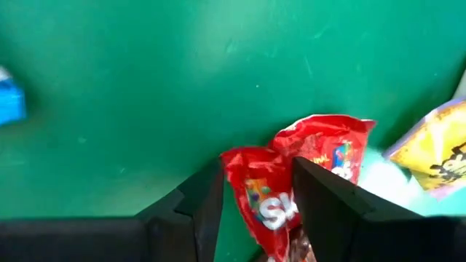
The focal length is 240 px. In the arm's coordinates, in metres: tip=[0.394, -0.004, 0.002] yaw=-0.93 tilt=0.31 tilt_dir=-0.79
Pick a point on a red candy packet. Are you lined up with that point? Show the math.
Red candy packet: pixel (291, 175)
Going straight down, the gripper lands at: (254, 170)
Offset right in the picture ≈ 0.013 m
Offset up in the picture ≈ 0.002 m
Picture right, in the arm's axes = (cos(yaw), sin(yaw)) = (cos(-0.93), sin(-0.93)) = (0.598, -0.802)
Picture up, in the arm's axes = (-sin(yaw), cos(yaw)) = (0.802, 0.598)
Move = offset right × picture right + offset up × picture up = 0.013 × (0.598, -0.802) + 0.002 × (0.802, 0.598) = (0.009, -0.009) m
Target = tip + move = (0.394, -0.004) + (0.009, -0.009) = (0.403, -0.013) m
Distance to move = √(0.009² + (-0.009)²) = 0.013 m
Lined up (within 0.02 m)? 0.013 < 0.02, so yes
